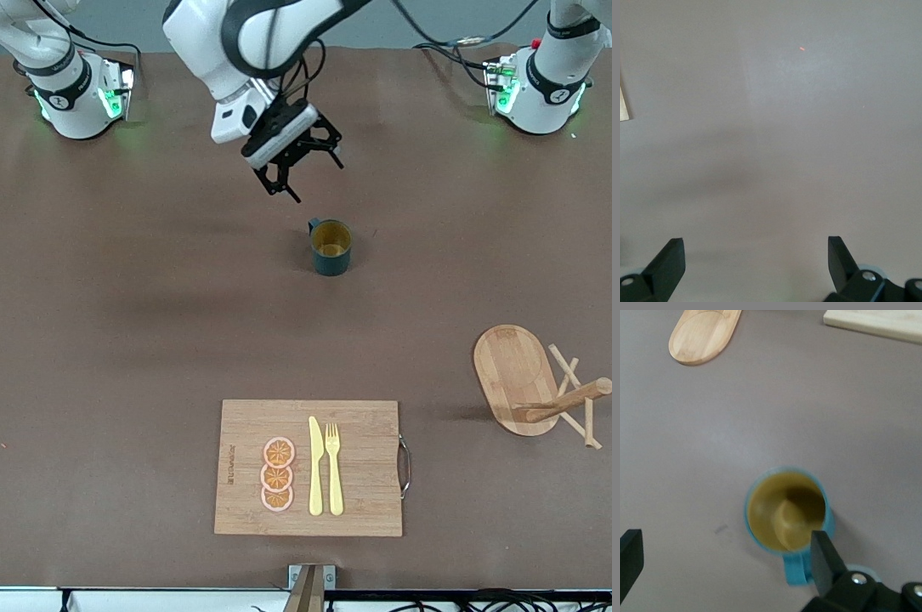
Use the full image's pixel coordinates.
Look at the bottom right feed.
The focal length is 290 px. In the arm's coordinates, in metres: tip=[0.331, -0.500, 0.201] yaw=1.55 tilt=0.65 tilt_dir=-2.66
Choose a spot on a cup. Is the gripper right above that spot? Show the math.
Cup: at (788, 513)
Spot straight below the gripper: (779, 560)
Offset right in the picture ≈ -0.005 m (measured in the arm's xy plane; from this camera angle, the point appears right of the landing spot)
Offset up in the picture ≈ 0.060 m
Picture right, in the arm's axes = (cos(yaw), sin(yaw)) = (cos(1.55), sin(1.55)) = (0.021, 1.000)
Picture up, in the arm's axes = (-sin(yaw), cos(yaw)) = (-1.000, 0.021)
Move = offset right × picture right + offset up × picture up = -0.005 × (0.021, 1.000) + 0.060 × (-1.000, 0.021) = (-0.060, -0.004) m
Goal = tip + move = (0.331, -0.500) + (-0.060, -0.004) = (0.271, -0.504) m
Distance to move = √((-0.060)² + (-0.004)²) = 0.060 m
Lined up (within 0.02 m)? 0.060 ≥ 0.02, so no
